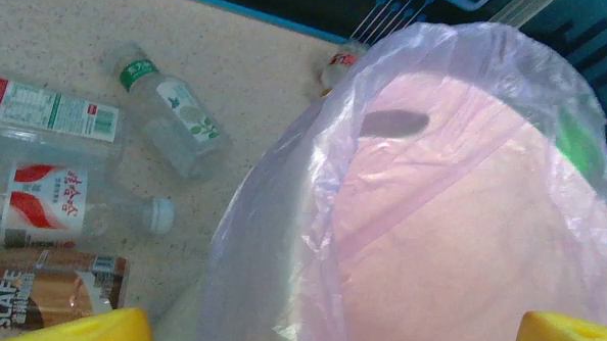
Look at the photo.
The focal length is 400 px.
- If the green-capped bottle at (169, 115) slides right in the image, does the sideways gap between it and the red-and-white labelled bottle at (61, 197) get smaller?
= no
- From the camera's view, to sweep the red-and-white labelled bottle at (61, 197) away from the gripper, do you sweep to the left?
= yes
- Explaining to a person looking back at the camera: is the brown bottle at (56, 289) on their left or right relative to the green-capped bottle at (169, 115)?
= right
